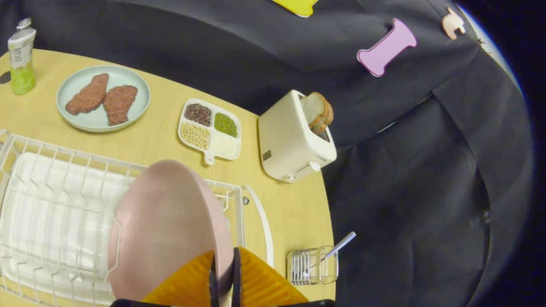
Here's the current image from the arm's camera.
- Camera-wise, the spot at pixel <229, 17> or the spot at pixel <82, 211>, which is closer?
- The spot at pixel <82, 211>
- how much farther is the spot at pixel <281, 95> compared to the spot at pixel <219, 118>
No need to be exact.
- 0.19 meters
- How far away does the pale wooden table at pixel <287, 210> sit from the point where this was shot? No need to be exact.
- 0.54 meters
